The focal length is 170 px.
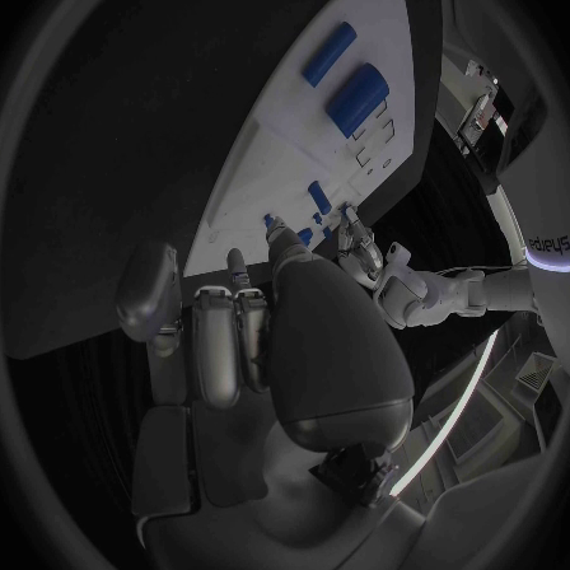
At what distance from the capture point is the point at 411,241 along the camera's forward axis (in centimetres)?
114.3

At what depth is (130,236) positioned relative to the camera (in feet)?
0.434

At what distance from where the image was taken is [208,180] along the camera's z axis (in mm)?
146

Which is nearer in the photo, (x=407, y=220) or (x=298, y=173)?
(x=298, y=173)

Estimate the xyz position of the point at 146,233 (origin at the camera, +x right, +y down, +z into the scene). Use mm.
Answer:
(-150, -44, 146)

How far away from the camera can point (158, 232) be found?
0.508ft

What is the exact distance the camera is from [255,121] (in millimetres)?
112

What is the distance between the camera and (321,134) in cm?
16.1

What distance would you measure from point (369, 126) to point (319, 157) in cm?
7.4

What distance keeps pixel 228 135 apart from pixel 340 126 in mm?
106

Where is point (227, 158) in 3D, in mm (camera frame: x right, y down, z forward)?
(-54, -95, 138)

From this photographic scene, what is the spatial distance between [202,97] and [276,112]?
0.207 ft

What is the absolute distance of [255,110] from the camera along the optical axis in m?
0.108

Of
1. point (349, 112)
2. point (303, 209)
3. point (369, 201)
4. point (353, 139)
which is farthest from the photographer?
point (369, 201)

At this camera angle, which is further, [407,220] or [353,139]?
[407,220]

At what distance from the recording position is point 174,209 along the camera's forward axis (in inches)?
5.85

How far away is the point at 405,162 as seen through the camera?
1.103 ft

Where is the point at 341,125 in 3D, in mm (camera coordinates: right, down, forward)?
(56, -123, 132)

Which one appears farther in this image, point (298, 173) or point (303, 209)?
point (303, 209)

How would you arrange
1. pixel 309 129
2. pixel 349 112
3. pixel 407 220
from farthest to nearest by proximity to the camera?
pixel 407 220, pixel 309 129, pixel 349 112

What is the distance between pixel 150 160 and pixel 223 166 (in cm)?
6.8

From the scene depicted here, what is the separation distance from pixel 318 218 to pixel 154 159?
0.941 feet
